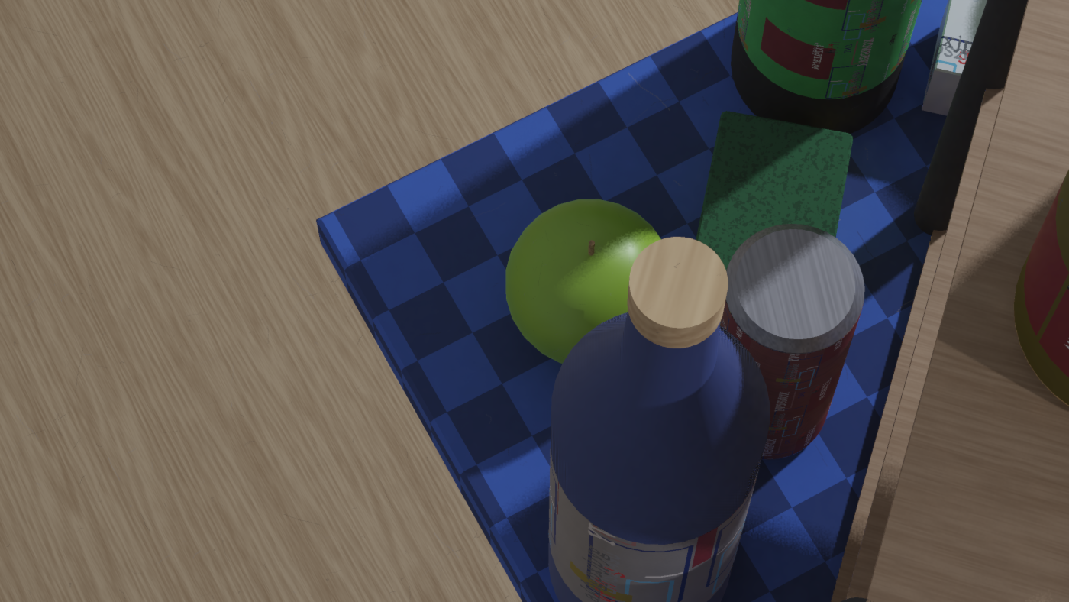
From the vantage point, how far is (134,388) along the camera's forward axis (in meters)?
1.94

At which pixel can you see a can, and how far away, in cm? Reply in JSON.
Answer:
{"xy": [794, 324], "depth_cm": 92.1}

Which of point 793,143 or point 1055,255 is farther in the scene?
point 793,143

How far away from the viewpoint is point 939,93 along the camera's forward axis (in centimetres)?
108.5

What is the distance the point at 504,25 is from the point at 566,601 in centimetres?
111.5

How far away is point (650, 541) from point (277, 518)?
106.0 centimetres

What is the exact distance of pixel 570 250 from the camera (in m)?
1.01

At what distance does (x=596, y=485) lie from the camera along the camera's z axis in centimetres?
83.9

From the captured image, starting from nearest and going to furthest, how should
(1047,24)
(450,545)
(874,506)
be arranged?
(1047,24) → (874,506) → (450,545)

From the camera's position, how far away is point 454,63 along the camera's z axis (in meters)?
2.05

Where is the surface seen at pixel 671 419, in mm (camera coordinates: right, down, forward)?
(45, 39, 805)

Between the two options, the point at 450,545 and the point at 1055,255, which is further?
the point at 450,545

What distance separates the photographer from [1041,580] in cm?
73.6

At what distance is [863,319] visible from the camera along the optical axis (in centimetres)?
106.6

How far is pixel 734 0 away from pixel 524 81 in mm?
192

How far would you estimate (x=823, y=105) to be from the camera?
1068 mm

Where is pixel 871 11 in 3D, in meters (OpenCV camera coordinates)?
(0.136, -0.117, 0.991)

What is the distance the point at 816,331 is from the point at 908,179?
7.59 inches
